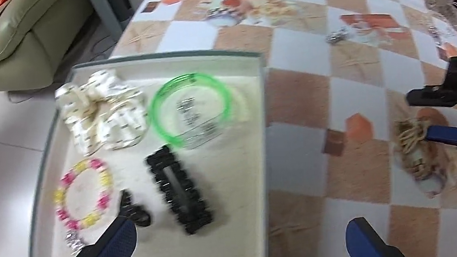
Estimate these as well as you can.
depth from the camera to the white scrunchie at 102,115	8 in
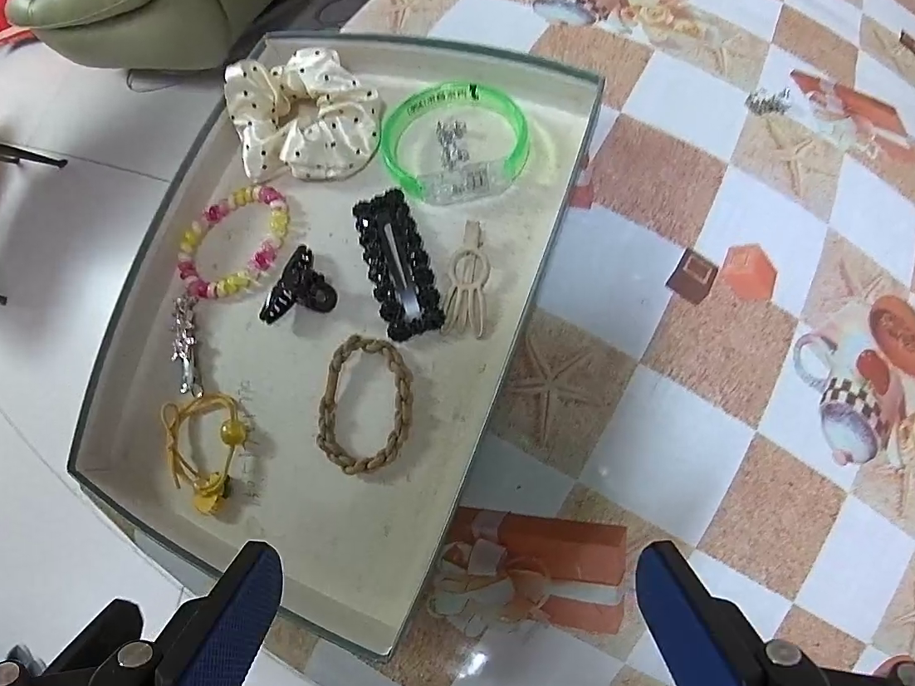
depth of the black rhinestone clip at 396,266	9 in
